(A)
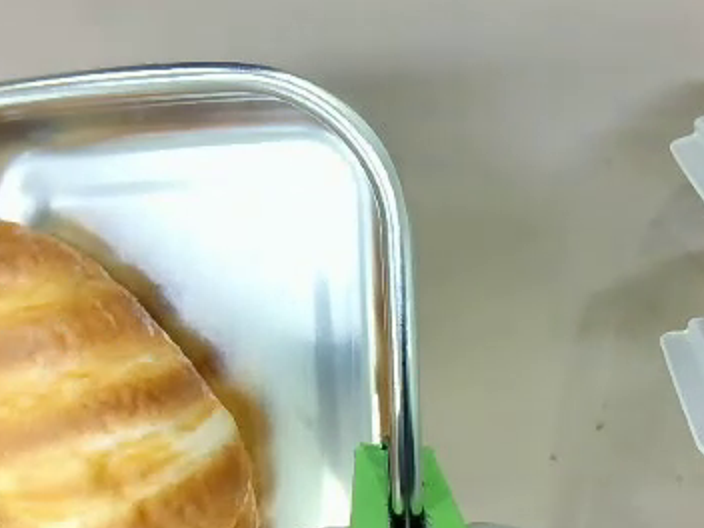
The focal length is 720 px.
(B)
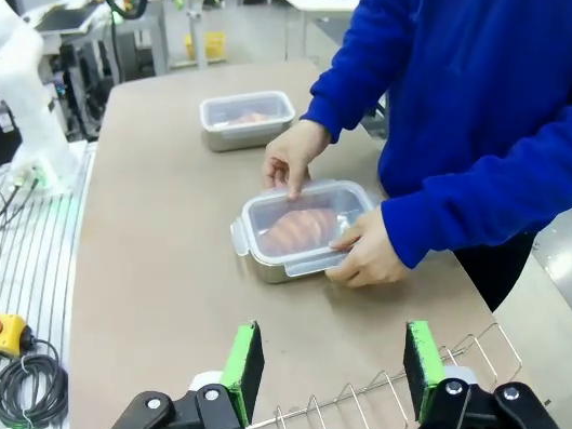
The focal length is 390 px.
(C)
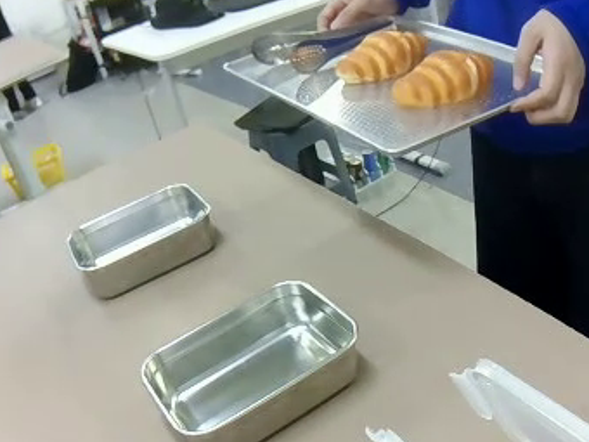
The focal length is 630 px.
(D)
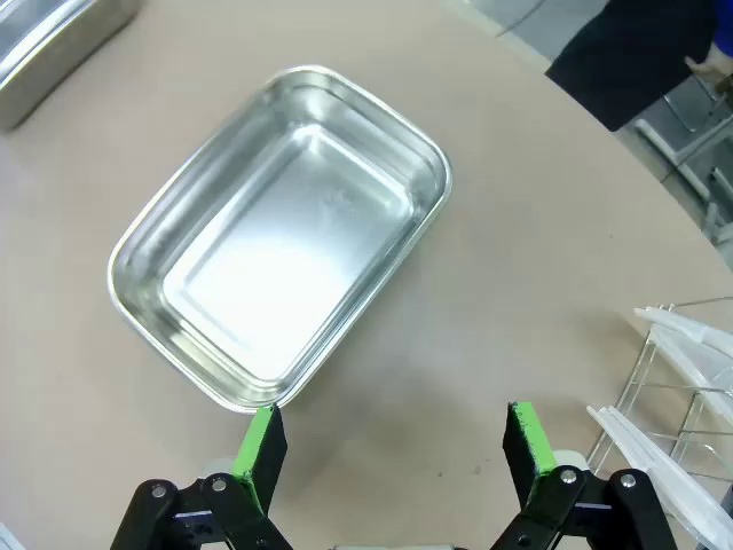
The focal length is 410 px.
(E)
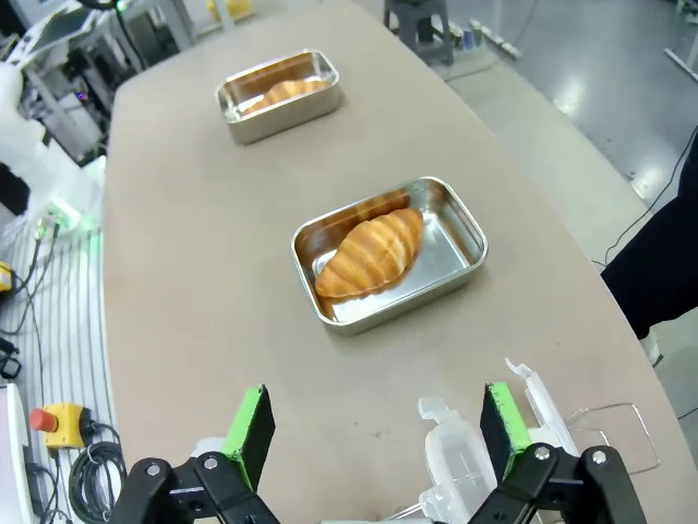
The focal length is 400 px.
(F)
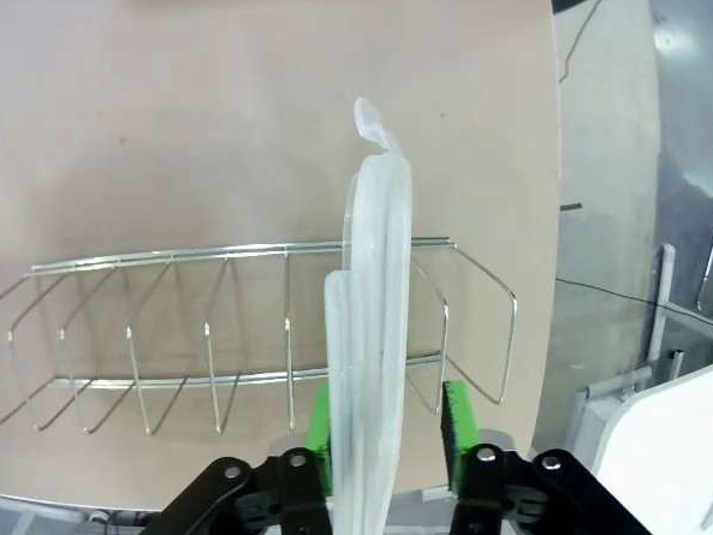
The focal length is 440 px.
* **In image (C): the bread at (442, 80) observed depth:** 636 mm
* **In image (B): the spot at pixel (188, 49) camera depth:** 3114 mm
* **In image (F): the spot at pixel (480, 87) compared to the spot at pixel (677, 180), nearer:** the spot at pixel (480, 87)
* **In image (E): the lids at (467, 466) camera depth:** 333 mm
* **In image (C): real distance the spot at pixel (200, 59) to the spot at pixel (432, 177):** 1224 mm
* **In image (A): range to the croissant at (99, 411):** 172 mm
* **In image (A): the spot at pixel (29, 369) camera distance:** 168 mm
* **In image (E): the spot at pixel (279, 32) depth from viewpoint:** 735 mm
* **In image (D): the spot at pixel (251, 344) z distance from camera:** 252 mm
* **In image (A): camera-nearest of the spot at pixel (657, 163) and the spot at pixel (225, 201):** the spot at pixel (225, 201)
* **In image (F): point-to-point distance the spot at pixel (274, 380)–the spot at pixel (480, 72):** 258 mm
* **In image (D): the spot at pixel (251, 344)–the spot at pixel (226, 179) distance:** 107 mm
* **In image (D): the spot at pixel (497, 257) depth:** 279 mm
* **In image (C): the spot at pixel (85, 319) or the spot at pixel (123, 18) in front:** the spot at pixel (85, 319)
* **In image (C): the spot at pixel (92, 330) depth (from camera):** 715 mm
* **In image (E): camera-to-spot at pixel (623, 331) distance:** 365 mm
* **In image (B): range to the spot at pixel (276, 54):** 3269 mm
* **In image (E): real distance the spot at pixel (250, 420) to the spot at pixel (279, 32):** 846 mm
